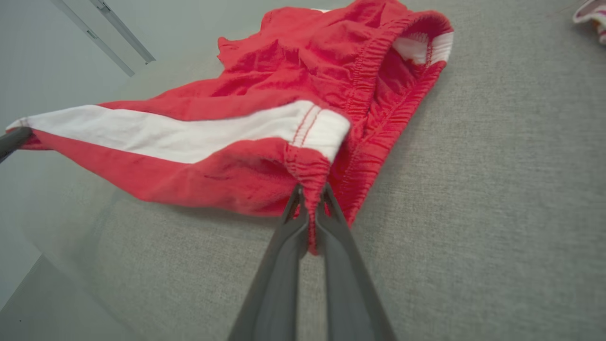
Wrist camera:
- How far apart are the surface at x=542, y=213 and the surface at x=518, y=300 in real space, point to point? [meters]
- 0.042 meters
- which one closer to camera, the surface at x=423, y=130 or the surface at x=523, y=172?
- The surface at x=523, y=172
- How far away from the viewer does the surface at x=518, y=300 sit? [meters]
- 0.096 meters
- which one closer to camera, the surface at x=221, y=269 or the surface at x=263, y=147?
- The surface at x=263, y=147
